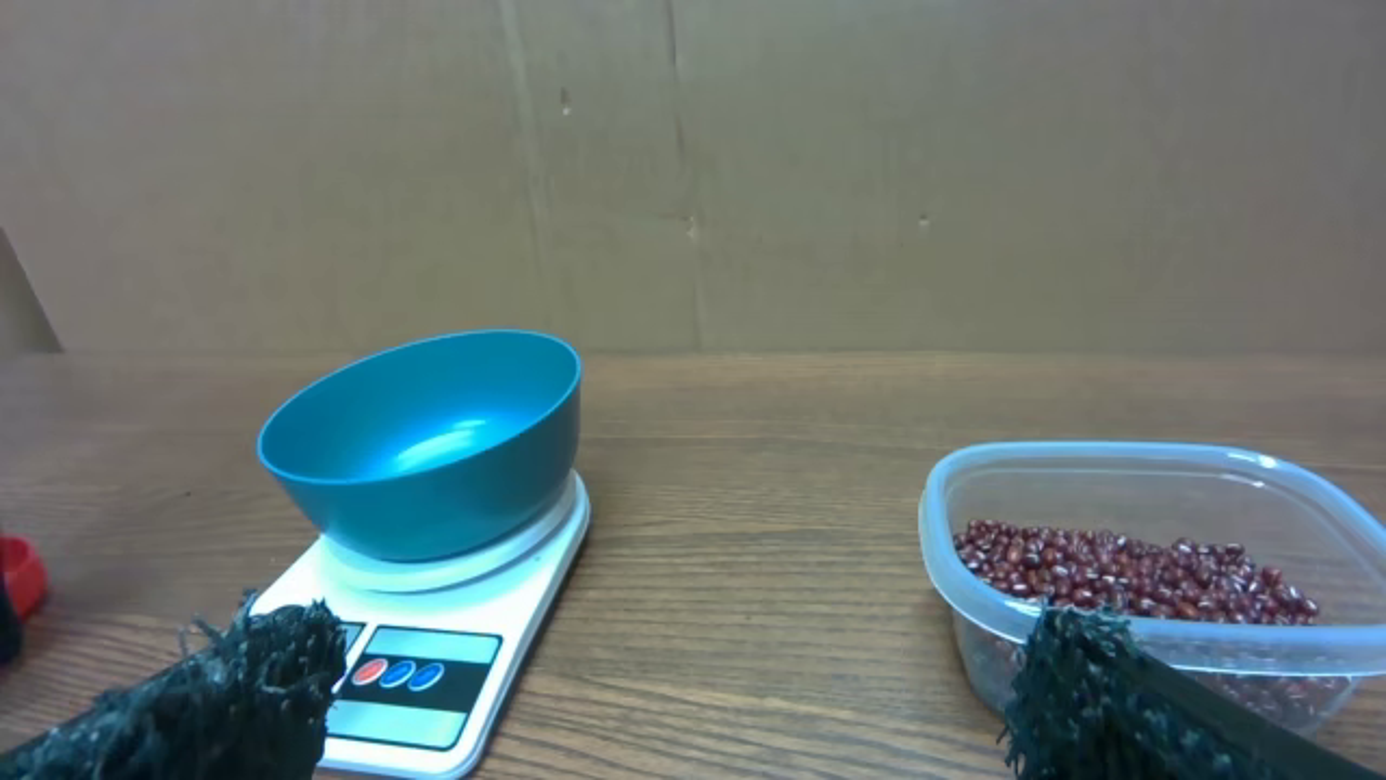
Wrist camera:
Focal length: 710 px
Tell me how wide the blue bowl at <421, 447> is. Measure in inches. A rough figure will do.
about 5 in

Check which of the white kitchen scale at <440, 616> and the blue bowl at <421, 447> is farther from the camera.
the blue bowl

